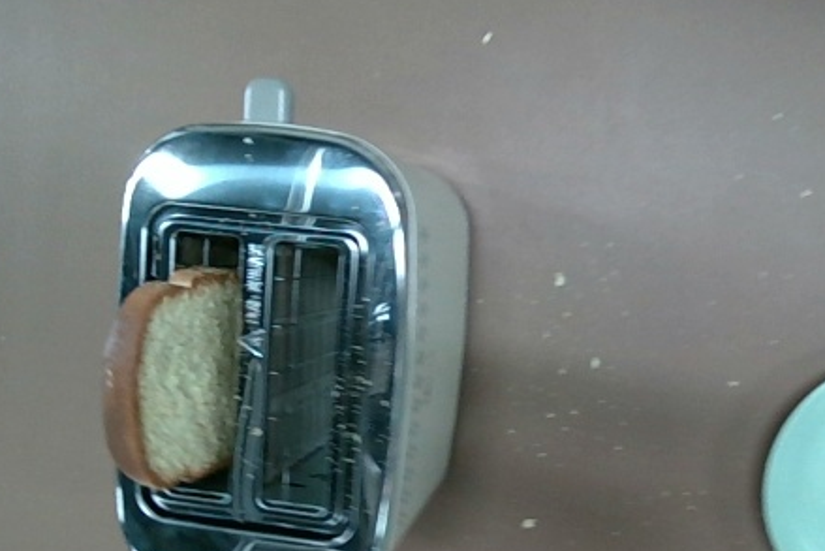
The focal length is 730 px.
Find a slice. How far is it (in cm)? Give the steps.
Pixel: (171, 343)
Opposite edges: (166, 488), (176, 272)
Apparent span = √((176 - 166)² + (488 - 272)²) = 216 px
Actual span ≈ 10.6 cm
Distance = focal length · actual span / apparent span = 730 · 10.6 / 216 = 35.8 cm
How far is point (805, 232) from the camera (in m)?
0.510
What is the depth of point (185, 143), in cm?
35.8
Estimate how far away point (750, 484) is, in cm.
53.5
